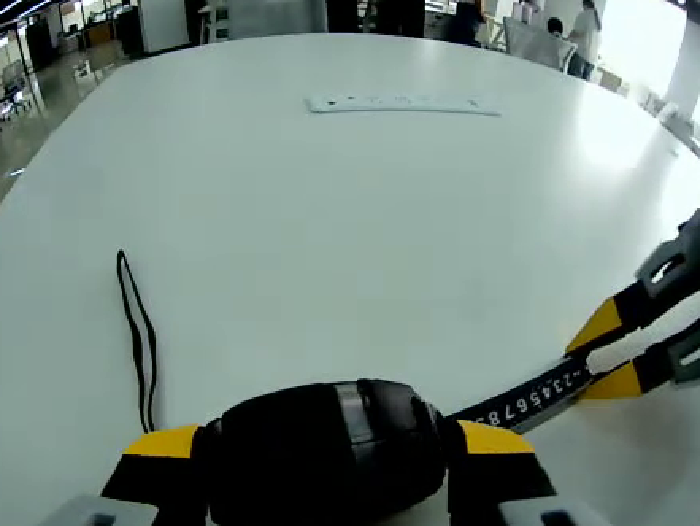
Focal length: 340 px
[INFO] greater camera distance (point column 256, row 188, the black tape measure case at pixel column 327, row 452): Point column 256, row 188.
[INFO] proximity winner point column 380, row 253 vs point column 435, row 363: Point column 435, row 363.
[INFO] range the black tape measure case at pixel column 327, row 452 to point column 176, row 240: 211 mm.
[INFO] closer: point column 176, row 70 or point column 234, row 19: Point column 176, row 70.
[INFO] viewer distance to point column 176, row 240: 231 mm.
